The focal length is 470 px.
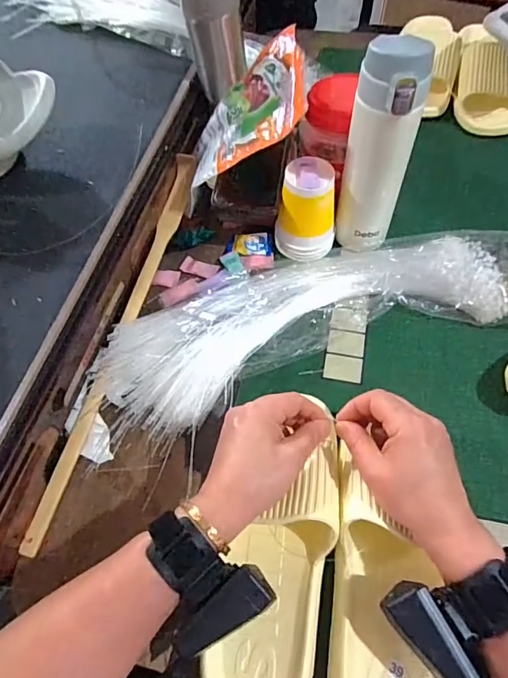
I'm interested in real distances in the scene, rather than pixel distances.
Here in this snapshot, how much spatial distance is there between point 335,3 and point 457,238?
2309 millimetres

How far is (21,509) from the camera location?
0.423m

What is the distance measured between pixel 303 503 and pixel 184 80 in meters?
0.527

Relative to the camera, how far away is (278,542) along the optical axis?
1.282 feet

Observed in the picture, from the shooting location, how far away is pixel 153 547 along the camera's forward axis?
1.029 ft

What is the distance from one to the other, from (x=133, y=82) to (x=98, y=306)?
314mm

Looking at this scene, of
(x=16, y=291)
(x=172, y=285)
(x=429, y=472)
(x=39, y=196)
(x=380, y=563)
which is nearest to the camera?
(x=429, y=472)

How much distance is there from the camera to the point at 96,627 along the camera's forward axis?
29.4 centimetres

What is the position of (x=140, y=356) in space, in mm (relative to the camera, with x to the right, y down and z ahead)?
(-114, 17, 473)

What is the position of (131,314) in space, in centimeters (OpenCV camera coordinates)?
(-13.8, -2.8, 52.8)

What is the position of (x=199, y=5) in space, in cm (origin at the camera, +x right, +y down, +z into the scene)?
(-6.1, -37.5, 52.7)

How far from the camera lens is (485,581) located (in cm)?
30.4

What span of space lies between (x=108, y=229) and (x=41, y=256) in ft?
0.227

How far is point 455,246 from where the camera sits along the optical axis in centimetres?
51.6

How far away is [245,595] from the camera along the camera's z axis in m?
0.316

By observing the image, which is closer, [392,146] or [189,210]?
[392,146]

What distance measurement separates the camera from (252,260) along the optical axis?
1.853 ft

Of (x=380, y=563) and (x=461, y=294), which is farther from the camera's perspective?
(x=461, y=294)

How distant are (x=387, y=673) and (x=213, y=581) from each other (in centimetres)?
15.1

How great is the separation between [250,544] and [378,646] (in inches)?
4.75

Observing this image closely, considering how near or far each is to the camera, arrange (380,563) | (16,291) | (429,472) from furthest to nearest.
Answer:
(16,291)
(380,563)
(429,472)

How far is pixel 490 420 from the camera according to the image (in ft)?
1.499

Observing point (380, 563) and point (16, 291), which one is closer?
point (380, 563)
